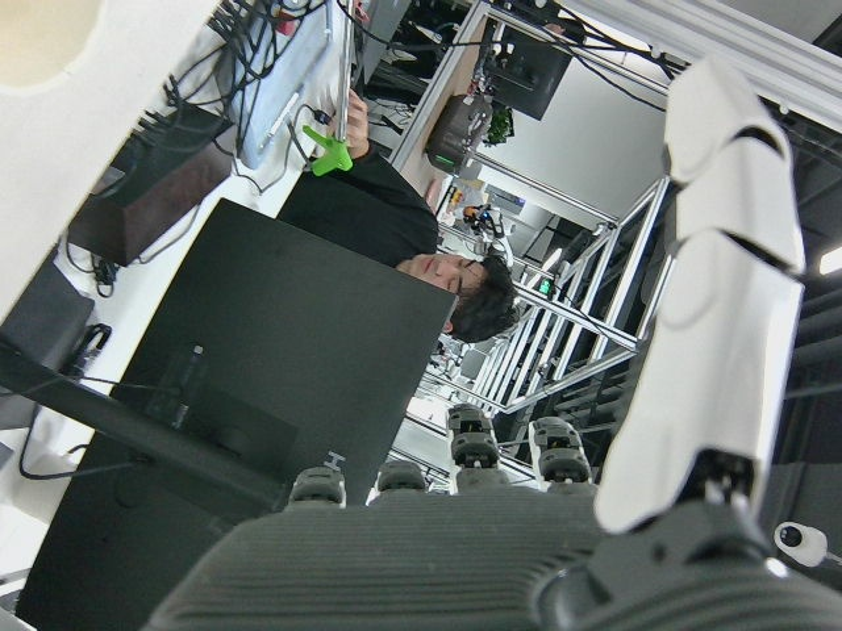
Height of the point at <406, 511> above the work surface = 30.2 cm
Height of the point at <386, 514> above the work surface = 29.9 cm
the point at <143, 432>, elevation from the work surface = 11.6 cm
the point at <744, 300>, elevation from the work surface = 32.6 cm
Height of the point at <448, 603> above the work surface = 31.0 cm
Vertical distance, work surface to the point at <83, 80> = 0.0 cm
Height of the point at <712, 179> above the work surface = 32.0 cm
